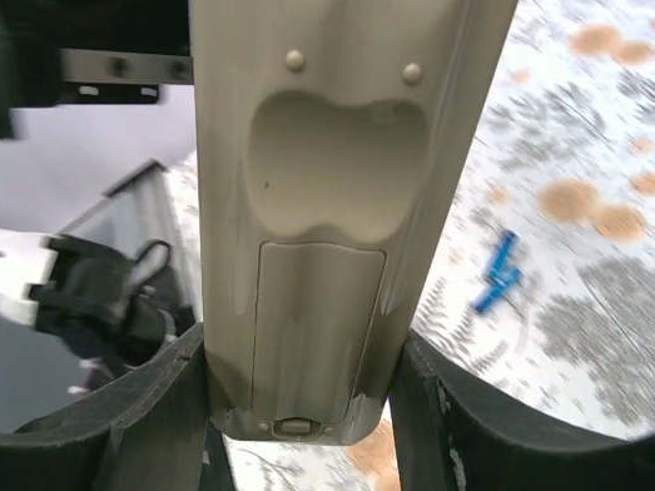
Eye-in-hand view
Prompt: In this photo, does the spot at pixel [34, 343] lie less than 30 centimeters from the point the shot was taken from?
A. Yes
B. No
Response: B

Prompt: which one is more distant the spot at pixel [68, 227] or the spot at pixel [348, 382]
A. the spot at pixel [348, 382]
B. the spot at pixel [68, 227]
Response: B

Prompt: Range to the spot at pixel [516, 72]?
A. 49 centimeters
B. 74 centimeters
Response: A

Prompt: Given 7.9 centimeters, is the spot at pixel [241, 361] nearer the camera than that?
A. Yes
B. No
Response: B

Prompt: In this image, is the spot at pixel [510, 325] over 20 centimeters away from the camera?
A. No
B. Yes
Response: B

Prompt: how far away is the spot at pixel [367, 182] from the camera in this shot
A. 9 centimeters
B. 2 centimeters
C. 5 centimeters
D. 17 centimeters
Response: A

Prompt: Length of the straight line joining the spot at pixel [348, 382] and the spot at pixel [68, 227]?
A. 40 centimeters
B. 71 centimeters
Response: B

Prompt: What distance is there between the spot at pixel [516, 72] and the spot at pixel [34, 343]?
A. 44 centimeters
B. 63 centimeters
C. 31 centimeters
D. 22 centimeters
Response: B

